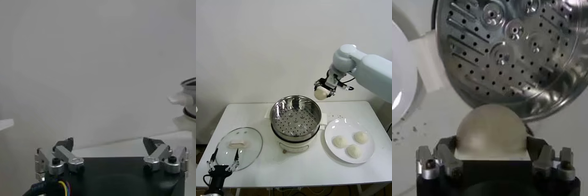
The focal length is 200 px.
Q1. Please report the distance between the lens and point x=402, y=3. A rough figure will do.
A1. 42 centimeters

Q2. Am I right that point x=450, y=37 is closer to the camera than point x=417, y=48, or not?
A2. no

Q3. camera to point x=402, y=145 distance pls
A rough figure will do.
A3. 53 centimeters

Q4. is point x=561, y=123 further away than 200 centimeters from cam
A4. no

